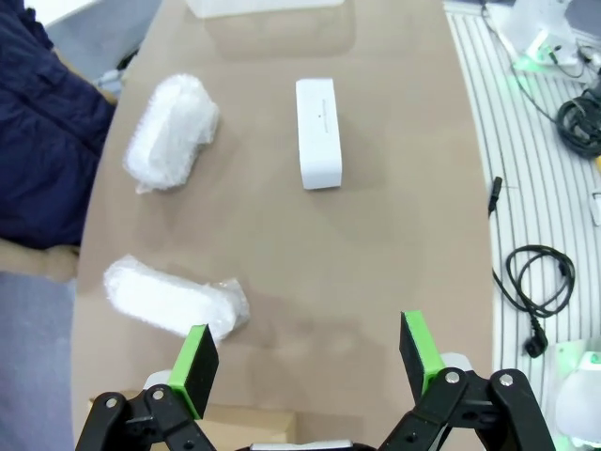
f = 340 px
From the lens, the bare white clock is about 38.4cm away.
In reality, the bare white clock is 4.7cm wide.
